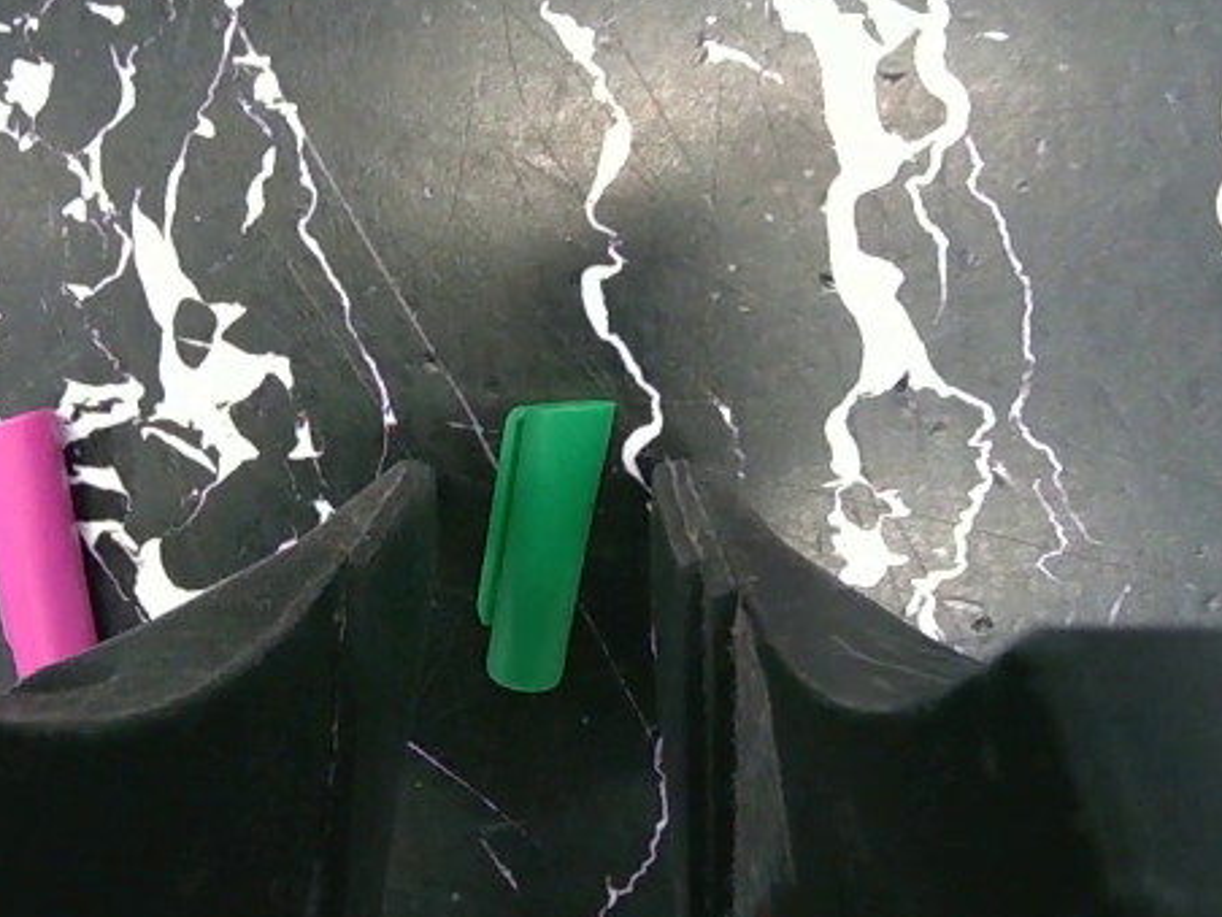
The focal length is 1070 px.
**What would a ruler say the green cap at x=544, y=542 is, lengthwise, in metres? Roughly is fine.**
close to 0.04 m

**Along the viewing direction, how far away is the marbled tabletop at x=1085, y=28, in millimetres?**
That's 145 mm.

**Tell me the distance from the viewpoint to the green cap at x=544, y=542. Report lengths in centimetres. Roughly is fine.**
15 cm, roughly.

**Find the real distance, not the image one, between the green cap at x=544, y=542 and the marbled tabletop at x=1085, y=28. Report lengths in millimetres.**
That's roughly 103 mm.

